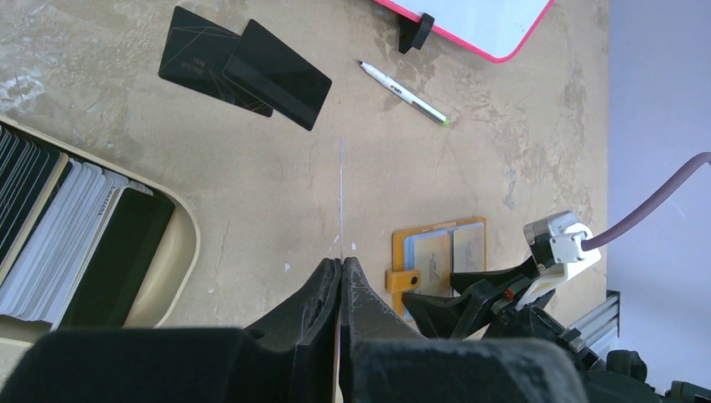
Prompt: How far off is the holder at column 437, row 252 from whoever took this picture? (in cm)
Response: The depth of the holder at column 437, row 252 is 40.6 cm.

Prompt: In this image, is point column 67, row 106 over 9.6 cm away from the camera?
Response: yes

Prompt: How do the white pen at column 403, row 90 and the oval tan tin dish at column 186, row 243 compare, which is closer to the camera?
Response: Looking at the white pen at column 403, row 90 and the oval tan tin dish at column 186, row 243, the camera sits closer to the oval tan tin dish.

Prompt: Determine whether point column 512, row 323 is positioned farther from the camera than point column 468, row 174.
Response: no

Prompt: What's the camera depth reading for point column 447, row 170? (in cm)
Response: From where the picture was taken, point column 447, row 170 is about 42.7 cm away.

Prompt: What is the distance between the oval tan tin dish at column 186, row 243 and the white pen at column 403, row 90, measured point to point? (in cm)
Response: A string stretched from the oval tan tin dish at column 186, row 243 to the white pen at column 403, row 90 would measure 25.2 cm.

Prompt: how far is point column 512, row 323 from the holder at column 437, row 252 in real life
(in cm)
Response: From the holder at column 437, row 252 to point column 512, row 323 it is 12.7 cm.

